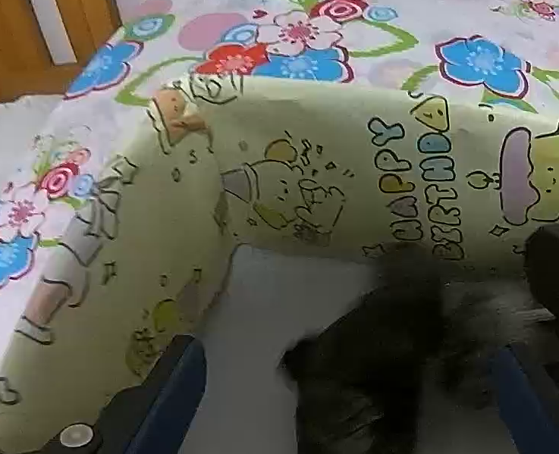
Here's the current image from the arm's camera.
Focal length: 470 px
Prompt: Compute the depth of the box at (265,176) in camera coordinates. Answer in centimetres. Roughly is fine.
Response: 17

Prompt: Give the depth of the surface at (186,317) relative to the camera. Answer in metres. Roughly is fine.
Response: 0.17

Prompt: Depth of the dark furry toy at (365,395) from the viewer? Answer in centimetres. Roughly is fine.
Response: 14

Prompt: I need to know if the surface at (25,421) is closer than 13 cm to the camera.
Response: yes

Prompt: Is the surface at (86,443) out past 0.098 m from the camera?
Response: no

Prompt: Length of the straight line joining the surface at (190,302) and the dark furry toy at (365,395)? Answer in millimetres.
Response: 73

